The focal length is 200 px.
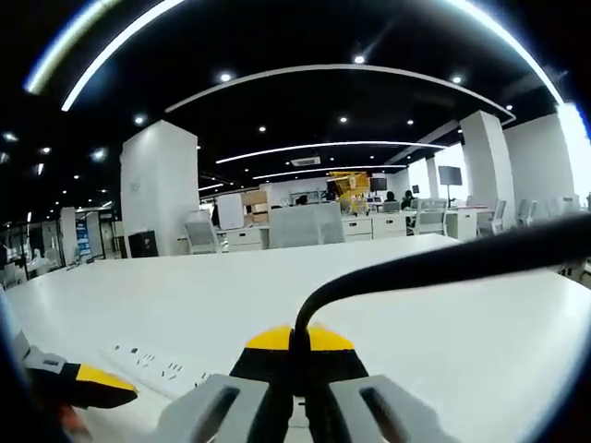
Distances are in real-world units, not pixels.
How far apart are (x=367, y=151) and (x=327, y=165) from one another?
4.262 ft

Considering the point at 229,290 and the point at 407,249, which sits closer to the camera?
the point at 229,290

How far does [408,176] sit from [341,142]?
7.919ft

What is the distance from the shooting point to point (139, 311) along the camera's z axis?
0.793 ft

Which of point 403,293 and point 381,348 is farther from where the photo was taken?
point 403,293

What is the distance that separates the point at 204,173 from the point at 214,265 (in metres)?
5.117

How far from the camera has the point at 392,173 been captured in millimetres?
5236

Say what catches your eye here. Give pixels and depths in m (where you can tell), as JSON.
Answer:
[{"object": "cable", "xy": [434, 264]}, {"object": "white table", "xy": [416, 323], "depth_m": 0.172}, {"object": "power strip", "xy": [152, 362]}]

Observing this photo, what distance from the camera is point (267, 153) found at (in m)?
4.736

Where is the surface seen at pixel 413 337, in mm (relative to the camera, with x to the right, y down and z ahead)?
(116, 105, 153)

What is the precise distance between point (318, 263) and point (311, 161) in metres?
4.940

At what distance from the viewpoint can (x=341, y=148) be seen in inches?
190.37

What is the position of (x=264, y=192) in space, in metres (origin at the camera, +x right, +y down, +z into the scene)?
(-0.503, -0.626, 2.837)

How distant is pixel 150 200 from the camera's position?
206.0 cm

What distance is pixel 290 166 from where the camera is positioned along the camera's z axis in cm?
504.4

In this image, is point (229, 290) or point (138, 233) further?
point (138, 233)

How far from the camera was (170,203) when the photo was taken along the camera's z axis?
7.481 feet

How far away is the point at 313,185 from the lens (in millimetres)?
5251
